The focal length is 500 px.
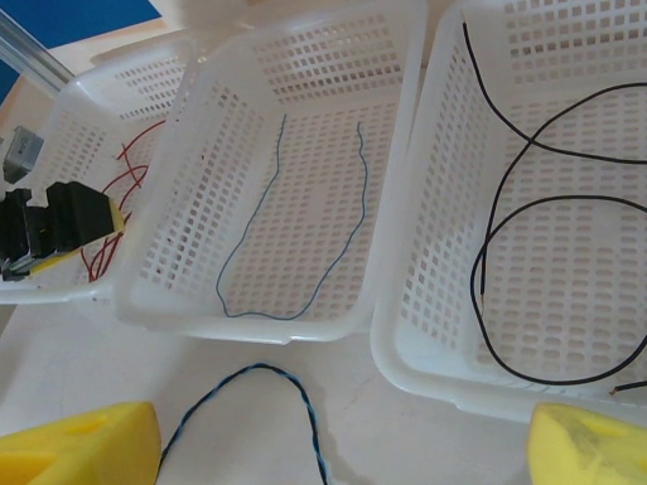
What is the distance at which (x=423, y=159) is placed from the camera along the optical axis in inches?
14.70

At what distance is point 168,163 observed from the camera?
0.516 meters

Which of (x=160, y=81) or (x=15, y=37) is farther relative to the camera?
(x=15, y=37)

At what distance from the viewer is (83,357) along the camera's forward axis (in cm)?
59.4

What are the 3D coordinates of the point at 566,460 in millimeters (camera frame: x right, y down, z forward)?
(39, 35, 78)

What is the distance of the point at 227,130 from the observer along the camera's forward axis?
1.889ft

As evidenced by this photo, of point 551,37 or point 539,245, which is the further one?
point 551,37

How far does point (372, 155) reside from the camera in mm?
524

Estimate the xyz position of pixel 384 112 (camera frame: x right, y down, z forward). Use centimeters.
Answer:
(6.7, -14.3, 54.6)

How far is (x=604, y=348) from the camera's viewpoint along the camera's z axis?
0.340 meters

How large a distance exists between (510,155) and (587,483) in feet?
1.357

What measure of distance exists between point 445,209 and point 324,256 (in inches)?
5.76

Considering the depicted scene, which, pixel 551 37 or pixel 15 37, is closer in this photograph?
pixel 551 37

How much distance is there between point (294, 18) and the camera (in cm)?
53.0

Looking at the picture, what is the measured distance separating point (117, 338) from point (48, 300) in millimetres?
104

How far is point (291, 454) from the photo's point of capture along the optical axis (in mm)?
418

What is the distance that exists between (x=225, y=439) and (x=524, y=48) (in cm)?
44.7
